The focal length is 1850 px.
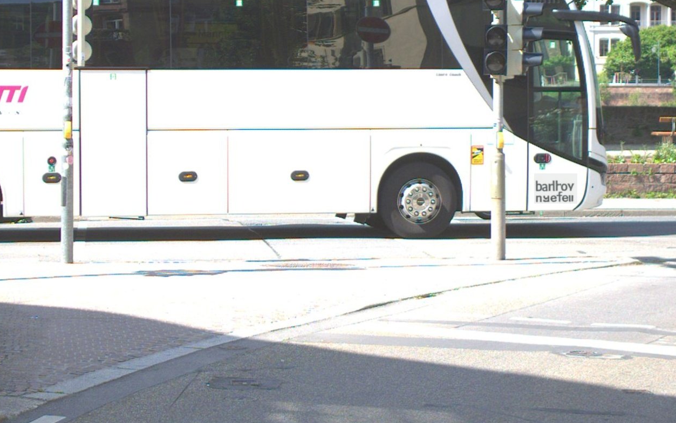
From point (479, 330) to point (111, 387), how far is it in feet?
14.5

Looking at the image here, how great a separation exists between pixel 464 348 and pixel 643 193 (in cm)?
2140

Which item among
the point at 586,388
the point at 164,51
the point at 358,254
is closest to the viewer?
the point at 586,388

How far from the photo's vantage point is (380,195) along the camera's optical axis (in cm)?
2434

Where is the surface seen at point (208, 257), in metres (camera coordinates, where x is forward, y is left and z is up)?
(21.93, 1.54, -0.54)

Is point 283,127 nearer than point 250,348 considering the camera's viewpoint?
No

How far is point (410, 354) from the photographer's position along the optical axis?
13.4 meters

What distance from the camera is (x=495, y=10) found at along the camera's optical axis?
20.5m

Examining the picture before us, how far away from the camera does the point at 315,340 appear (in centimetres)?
1412

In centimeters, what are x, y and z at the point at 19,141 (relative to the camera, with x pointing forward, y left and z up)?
(2364, 409, 89)

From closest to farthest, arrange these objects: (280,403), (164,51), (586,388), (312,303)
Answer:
1. (280,403)
2. (586,388)
3. (312,303)
4. (164,51)

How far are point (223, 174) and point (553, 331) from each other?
31.5 ft

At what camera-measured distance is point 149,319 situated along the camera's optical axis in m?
14.6

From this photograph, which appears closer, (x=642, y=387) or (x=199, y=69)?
(x=642, y=387)

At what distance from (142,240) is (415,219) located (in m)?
3.63

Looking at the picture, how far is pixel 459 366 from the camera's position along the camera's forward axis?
1290cm

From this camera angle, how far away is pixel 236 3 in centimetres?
2406

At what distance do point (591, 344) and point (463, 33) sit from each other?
35.5ft

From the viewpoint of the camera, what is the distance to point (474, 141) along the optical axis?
970 inches

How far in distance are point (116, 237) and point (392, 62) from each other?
4.35 metres

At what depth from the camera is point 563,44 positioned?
24.8 m

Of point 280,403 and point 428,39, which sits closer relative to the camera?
point 280,403

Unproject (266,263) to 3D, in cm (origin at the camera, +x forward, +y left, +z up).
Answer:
(2108, 81, -59)
